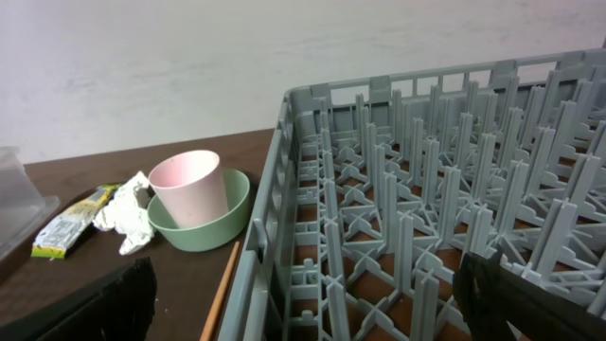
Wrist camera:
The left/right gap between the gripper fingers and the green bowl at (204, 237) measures 100 millimeters to the left.
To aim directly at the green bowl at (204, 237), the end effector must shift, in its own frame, down.
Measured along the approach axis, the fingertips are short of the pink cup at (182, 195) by 191 millimeters.
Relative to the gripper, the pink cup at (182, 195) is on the left.
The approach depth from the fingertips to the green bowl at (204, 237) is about 187 millimeters.
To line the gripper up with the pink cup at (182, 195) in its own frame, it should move 117 millimeters to the left and 78 millimeters down.
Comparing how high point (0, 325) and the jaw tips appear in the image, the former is lower.
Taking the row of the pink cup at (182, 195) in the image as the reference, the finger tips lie below it.
